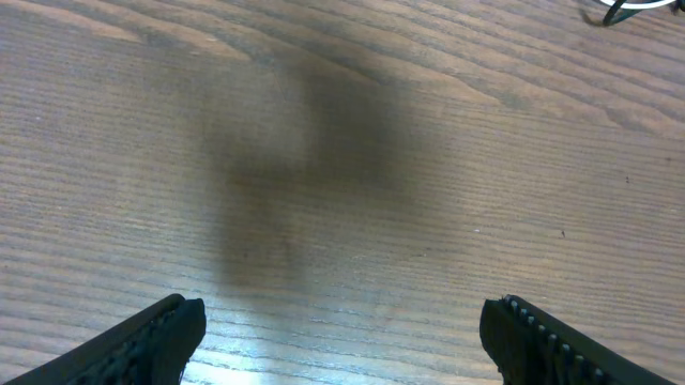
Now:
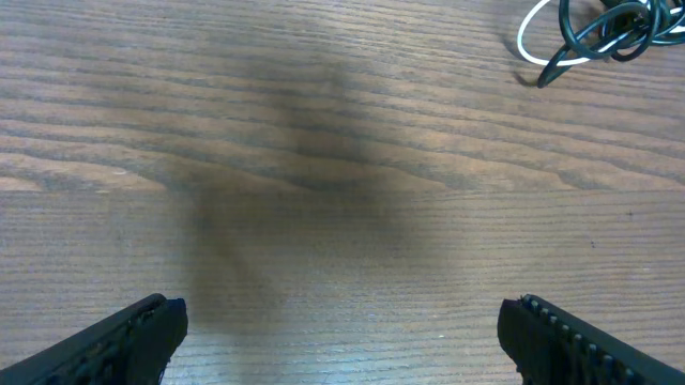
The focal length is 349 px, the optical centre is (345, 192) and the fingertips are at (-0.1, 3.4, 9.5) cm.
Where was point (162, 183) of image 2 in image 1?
[247, 54]
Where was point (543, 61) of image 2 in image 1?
[610, 1]
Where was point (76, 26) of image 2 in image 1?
out of view
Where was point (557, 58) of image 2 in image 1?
[623, 1]
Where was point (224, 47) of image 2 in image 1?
out of view
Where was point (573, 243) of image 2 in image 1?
[609, 175]
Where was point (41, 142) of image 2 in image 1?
[145, 1]
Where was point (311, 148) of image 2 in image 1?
[383, 48]
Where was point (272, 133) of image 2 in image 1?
[348, 28]
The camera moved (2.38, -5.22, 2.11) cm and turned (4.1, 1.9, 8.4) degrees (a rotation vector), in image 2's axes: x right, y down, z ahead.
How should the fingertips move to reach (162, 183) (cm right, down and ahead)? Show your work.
Same point in image 1: (247, 54)
Lens distortion: small
Corrected for the turn = (247, 54) rotated by (-4.1, -1.9, -8.4) degrees = (220, 97)
Disparity in y = 97 - 183 = -86 px
Pixels from centre = 97 - 192 = -95 px
Depth = (focal length * move down - pixels from centre * move ahead) / disparity = (349 * (-5.22) - (-95) * 2.11) / (-86) = (-1821.78 - (-200.45)) / (-86) = -1621.33 / (-86) = 18.9 cm
Right of the camera = (x - centre x) * depth / focal length = (162 - 345) * 18.9 / 349 = -9.9 cm
Down from the camera = (y - centre y) * depth / focal length = (183 - 192) * 18.9 / 349 = -0.5 cm
From the fingertips = (right, down, depth) - fingertips = (-9.9, -0.5, 18.9) - (-0.1, 3.4, 9.5) = (-9.8, -3.9, 9.4) cm
Between the fingers? no
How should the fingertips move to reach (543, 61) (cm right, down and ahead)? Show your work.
Same point in image 1: (610, 1)
Lens distortion: small
Corrected for the turn = (610, 1) rotated by (-4.1, -1.9, -8.4) degrees = (556, 3)
Disparity in y = 3 - 61 = -58 px
Pixels from centre = 3 - 192 = -189 px
Depth = (focal length * move down - pixels from centre * move ahead) / disparity = (349 * (-5.22) - (-189) * 2.11) / (-58) = (-1821.78 - (-398.79)) / (-58) = -1422.99 / (-58) = 24.5 cm
Right of the camera ~ 14.1 cm
Down from the camera ~ -9.4 cm
From the fingertips = (right, down, depth) - fingertips = (14.1, -9.4, 24.5) - (-0.1, 3.4, 9.5) = (14.2, -12.8, 15.0) cm
Between the fingers? no
